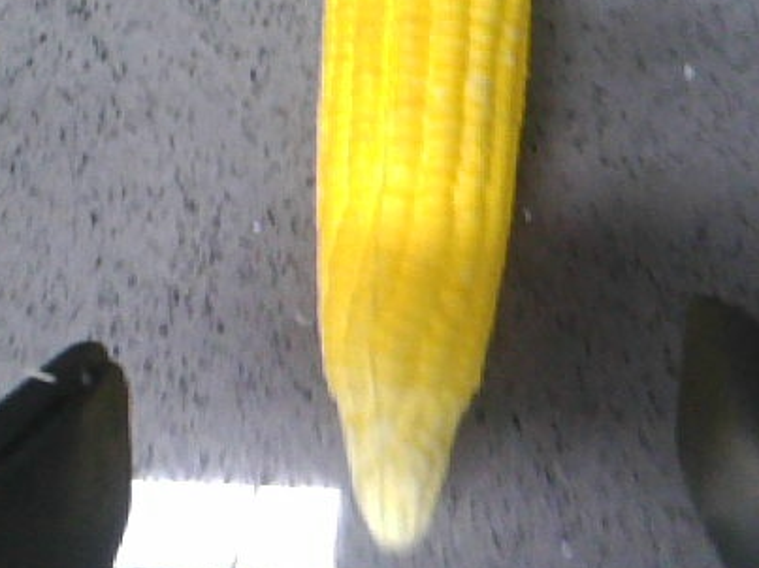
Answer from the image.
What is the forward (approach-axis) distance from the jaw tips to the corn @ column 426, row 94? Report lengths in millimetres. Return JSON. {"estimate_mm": 98}
